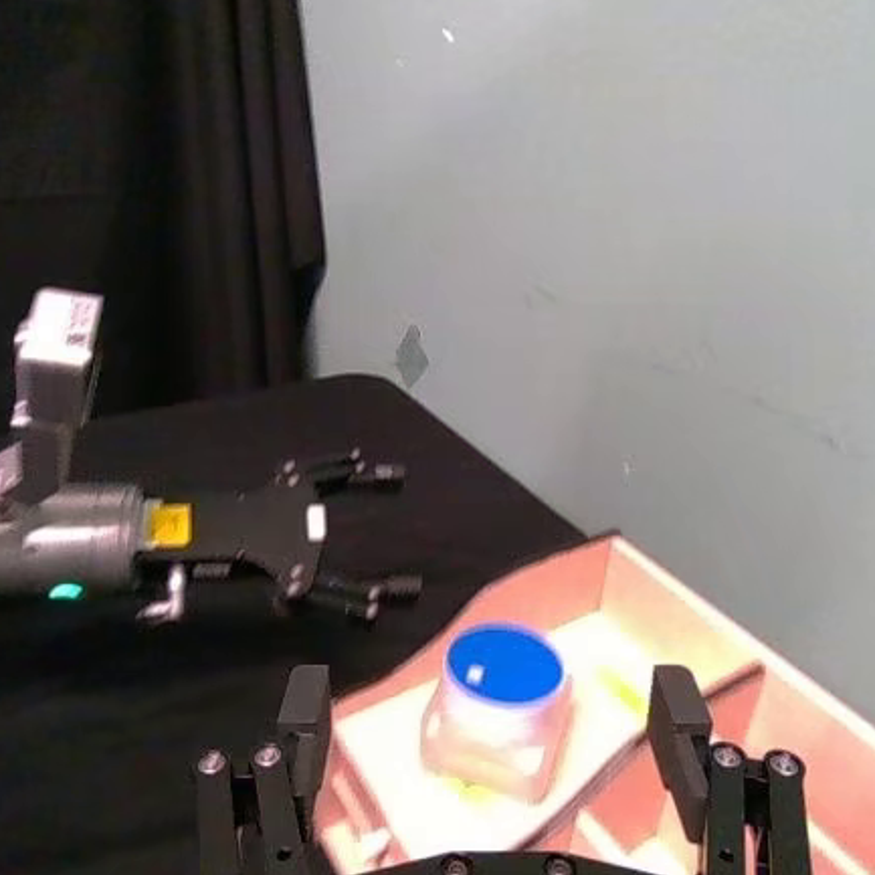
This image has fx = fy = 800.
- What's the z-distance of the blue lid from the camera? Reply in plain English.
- It's roughly 35.0 centimetres from the lens.
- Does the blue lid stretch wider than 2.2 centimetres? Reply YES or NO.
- YES
